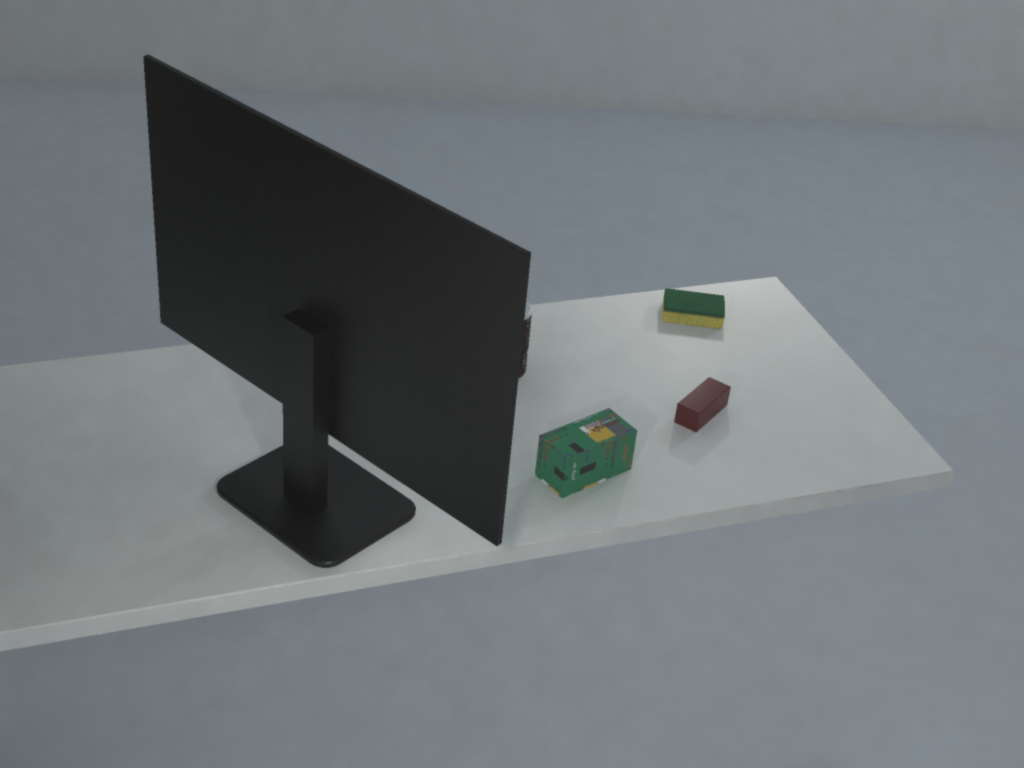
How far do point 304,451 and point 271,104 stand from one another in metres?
2.940

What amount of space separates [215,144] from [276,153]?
11.3 cm

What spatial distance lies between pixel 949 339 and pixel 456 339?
246.3 cm

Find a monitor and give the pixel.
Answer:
(336, 321)

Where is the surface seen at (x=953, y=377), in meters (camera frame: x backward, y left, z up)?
(-3.588, -1.074, 0.016)

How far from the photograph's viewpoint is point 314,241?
5.468 feet

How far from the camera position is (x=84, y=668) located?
2590 mm

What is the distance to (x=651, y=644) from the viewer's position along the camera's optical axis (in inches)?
108.37

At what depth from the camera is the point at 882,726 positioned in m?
2.631

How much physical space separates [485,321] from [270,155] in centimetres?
34.1

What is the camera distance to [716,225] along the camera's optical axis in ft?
13.555

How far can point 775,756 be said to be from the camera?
255.3 centimetres

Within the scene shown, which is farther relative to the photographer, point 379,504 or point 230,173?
point 379,504

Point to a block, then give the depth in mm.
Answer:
(702,404), 2074 mm

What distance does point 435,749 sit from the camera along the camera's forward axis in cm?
250.4

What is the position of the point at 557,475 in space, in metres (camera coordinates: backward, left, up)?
(-1.922, -0.059, -0.119)

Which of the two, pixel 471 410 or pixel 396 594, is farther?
pixel 396 594

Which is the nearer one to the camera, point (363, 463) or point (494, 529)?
point (494, 529)

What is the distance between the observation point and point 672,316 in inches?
90.56
